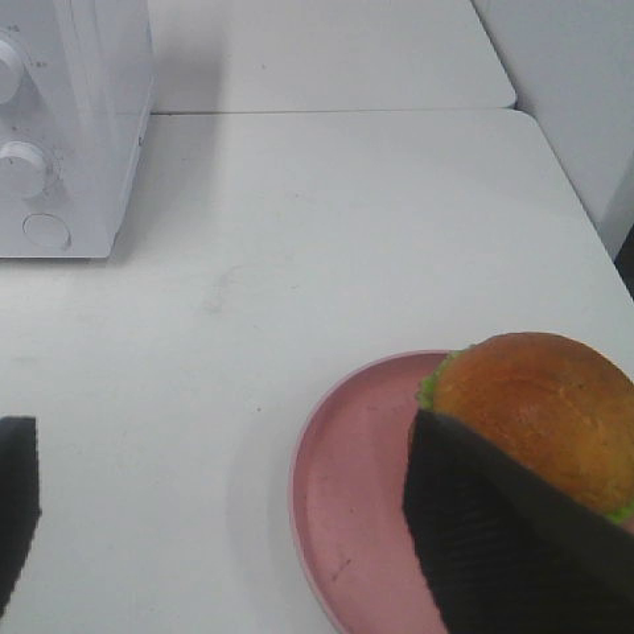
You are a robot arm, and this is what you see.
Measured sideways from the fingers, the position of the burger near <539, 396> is 16 cm right.
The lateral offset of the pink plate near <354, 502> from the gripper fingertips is 8 cm right.
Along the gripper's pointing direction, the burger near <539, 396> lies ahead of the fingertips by 18 cm.
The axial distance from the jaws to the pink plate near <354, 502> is 22 cm.
